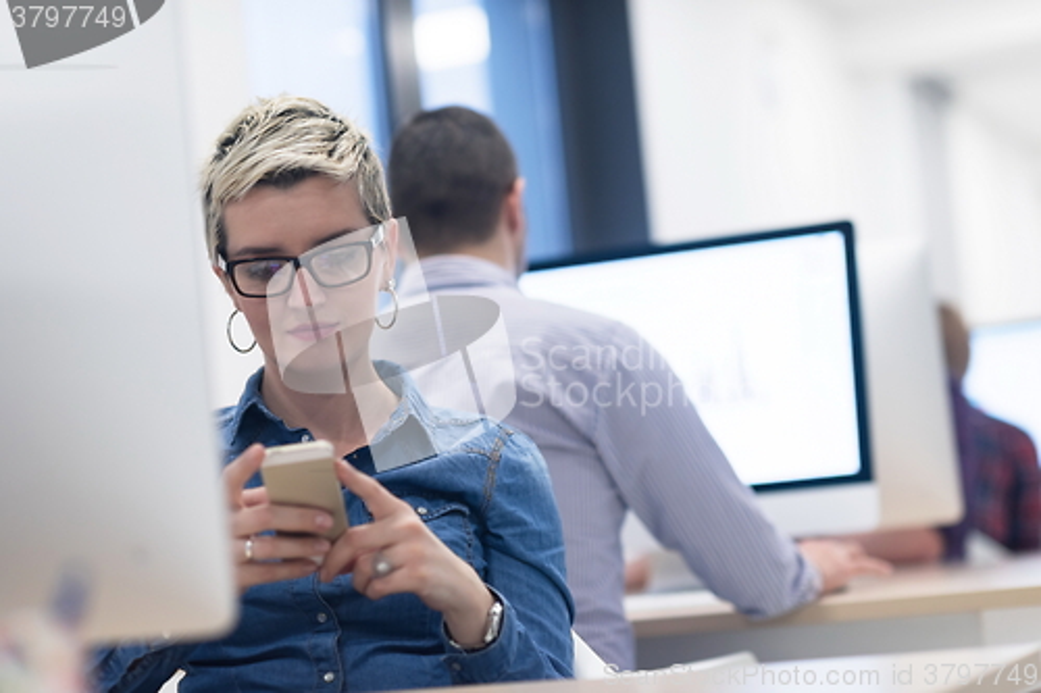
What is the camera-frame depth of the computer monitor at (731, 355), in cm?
226.8
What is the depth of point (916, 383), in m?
2.32
